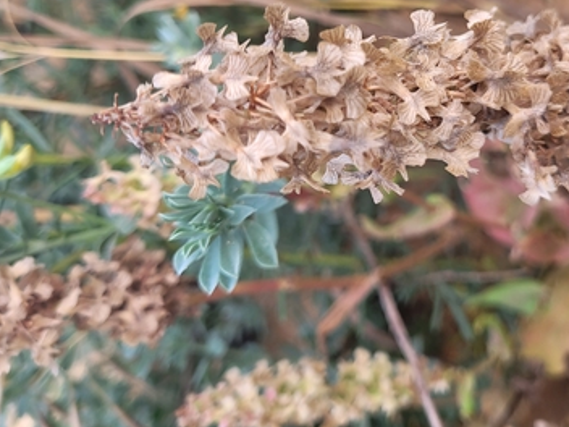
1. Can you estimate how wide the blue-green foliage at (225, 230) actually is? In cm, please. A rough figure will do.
2 cm.
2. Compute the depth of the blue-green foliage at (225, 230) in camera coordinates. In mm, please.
164 mm.
